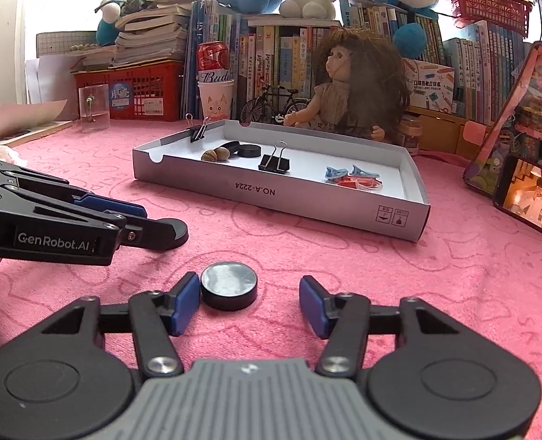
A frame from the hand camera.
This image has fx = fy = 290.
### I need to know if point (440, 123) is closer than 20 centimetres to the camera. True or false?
False

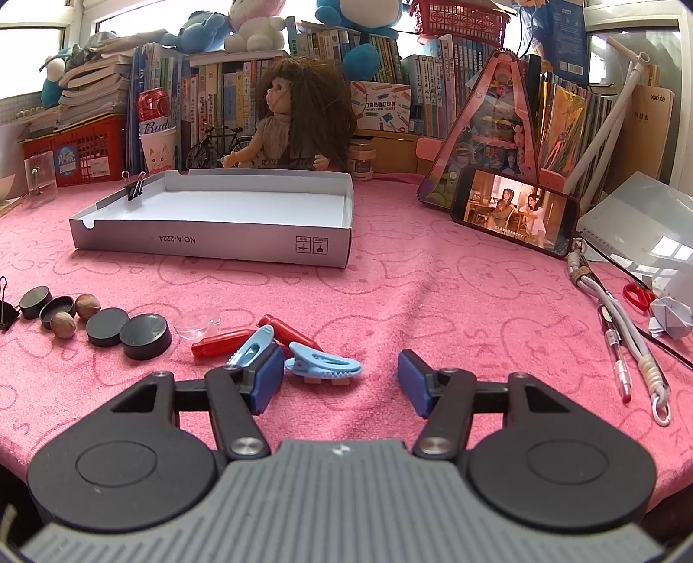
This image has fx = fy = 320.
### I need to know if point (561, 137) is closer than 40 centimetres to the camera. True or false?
False

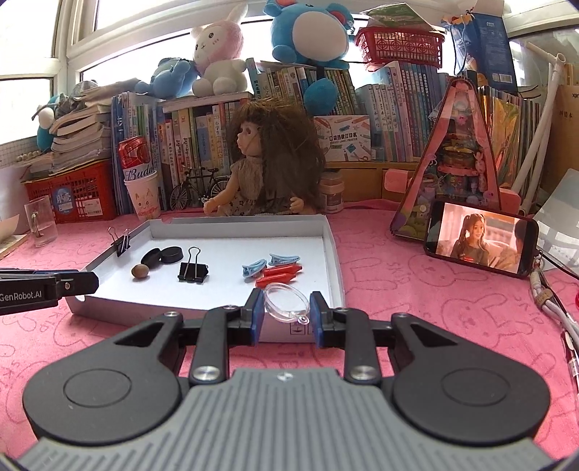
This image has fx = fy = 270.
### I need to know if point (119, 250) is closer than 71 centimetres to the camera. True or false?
True

